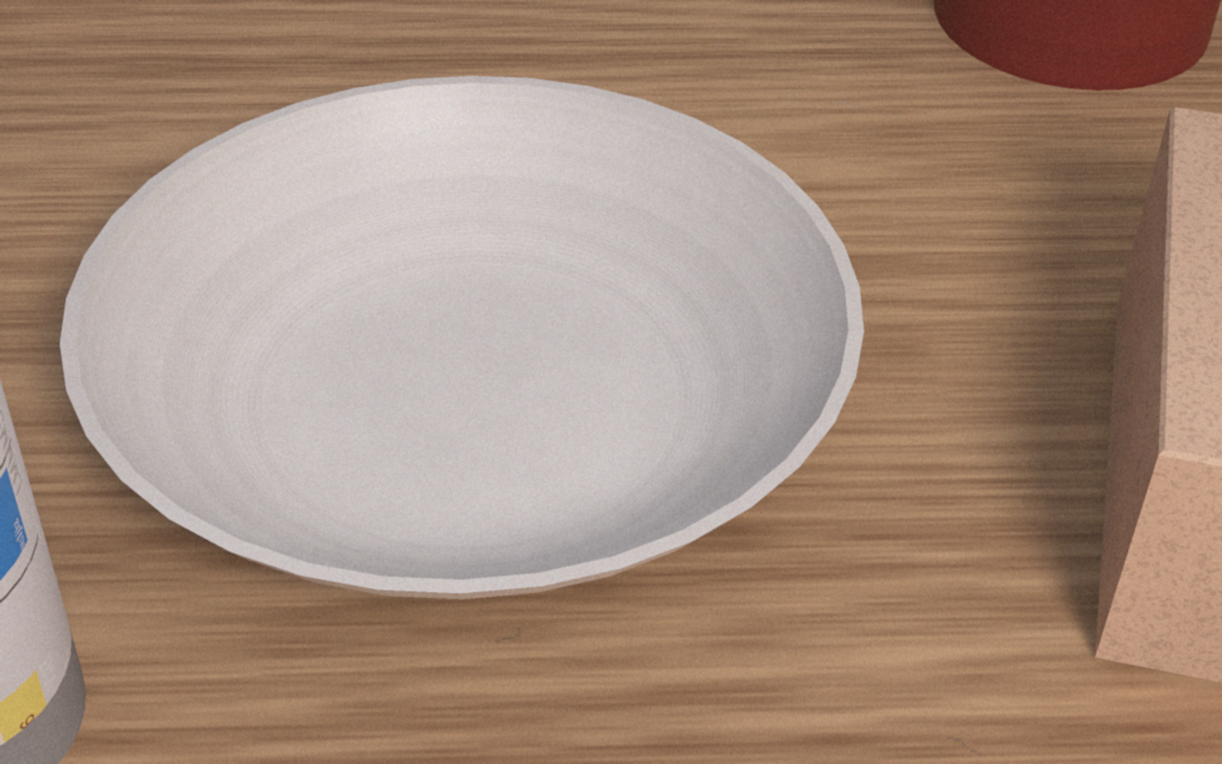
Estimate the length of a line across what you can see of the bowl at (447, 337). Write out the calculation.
Physical size ≈ 15.5 cm
Edge pixels: (64, 371), (860, 302)
Size in pixels = √((860 − 64)² + (371 − 302)²) = 799 px
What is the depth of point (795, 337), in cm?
36.8
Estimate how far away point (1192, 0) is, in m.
0.46
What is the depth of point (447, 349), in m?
0.39
